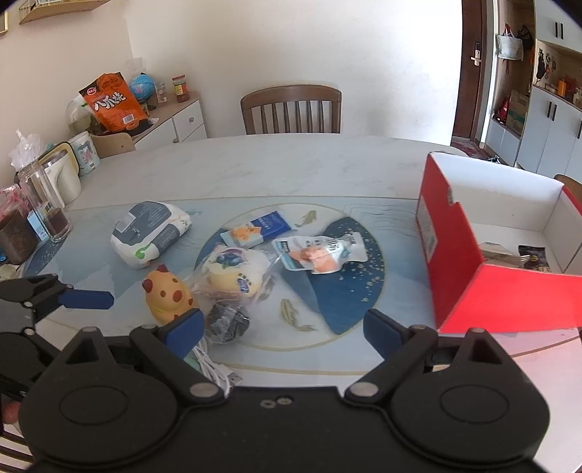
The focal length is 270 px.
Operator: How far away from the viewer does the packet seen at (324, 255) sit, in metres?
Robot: 0.325 metres
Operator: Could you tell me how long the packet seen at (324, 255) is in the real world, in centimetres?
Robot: 10.5 centimetres
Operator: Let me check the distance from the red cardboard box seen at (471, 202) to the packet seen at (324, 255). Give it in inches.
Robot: 10.0 inches
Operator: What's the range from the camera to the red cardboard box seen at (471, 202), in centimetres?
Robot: 34.2 centimetres
